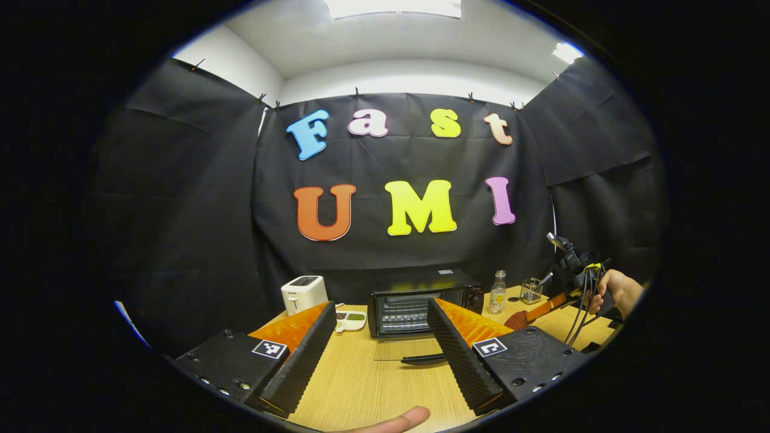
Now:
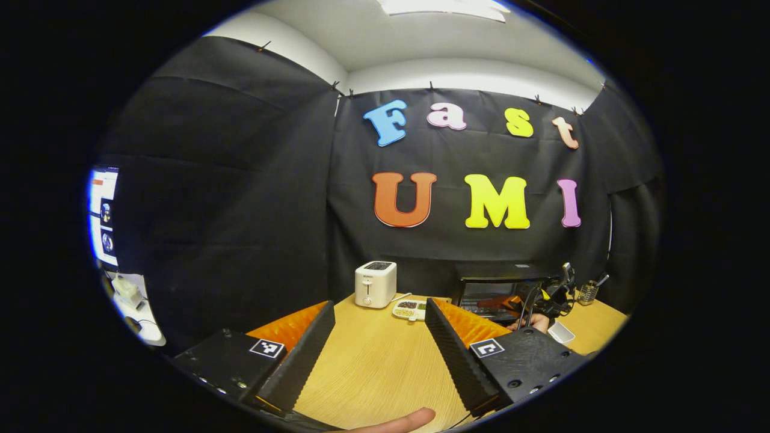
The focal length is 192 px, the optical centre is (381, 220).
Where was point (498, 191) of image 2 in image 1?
[420, 196]
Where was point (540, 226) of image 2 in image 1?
[468, 226]
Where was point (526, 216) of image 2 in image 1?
[452, 218]
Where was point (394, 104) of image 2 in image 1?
[316, 114]
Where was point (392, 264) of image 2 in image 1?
[318, 278]
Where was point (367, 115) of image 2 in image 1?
[289, 128]
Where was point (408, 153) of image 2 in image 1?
[328, 165]
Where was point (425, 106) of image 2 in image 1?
[347, 114]
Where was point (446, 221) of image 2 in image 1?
[368, 230]
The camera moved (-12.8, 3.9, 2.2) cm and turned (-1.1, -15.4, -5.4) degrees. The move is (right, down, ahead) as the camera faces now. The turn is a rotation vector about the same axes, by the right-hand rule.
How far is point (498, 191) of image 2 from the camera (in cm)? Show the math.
In image 1: (420, 196)
Lens distortion: too large to triangulate
Depth by eye ≈ 79.7 cm
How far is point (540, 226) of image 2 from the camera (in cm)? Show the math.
In image 1: (468, 226)
Lens distortion: too large to triangulate
Depth by eye ≈ 70.6 cm
